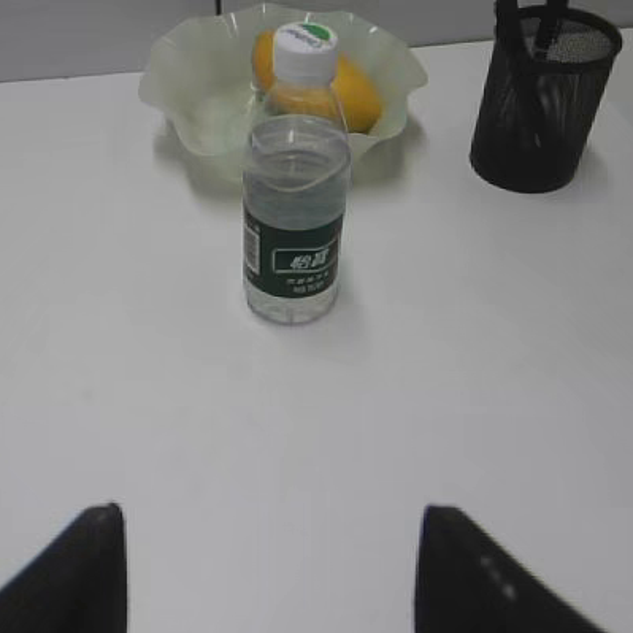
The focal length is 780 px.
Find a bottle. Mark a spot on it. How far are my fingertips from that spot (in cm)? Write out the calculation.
Where the fingertips would meet: pixel (270, 583), depth ≈ 12.0 cm
Bottle: pixel (295, 175), depth ≈ 40.4 cm
Forward = object depth - fingertip depth = 40.4 - 12.0 = 28.4 cm
Right of the fingertips ≈ 2.0 cm
Down from the fingertips ≈ -12.8 cm
Straight-line distance = sqrt(forward^2 + right^2 + down^2) = sqrt(28.4^2 + 2.0^2 + (-12.8)^2) = 31.2 cm
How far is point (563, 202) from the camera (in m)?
0.56
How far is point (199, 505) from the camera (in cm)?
39.7
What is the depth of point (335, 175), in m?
0.41
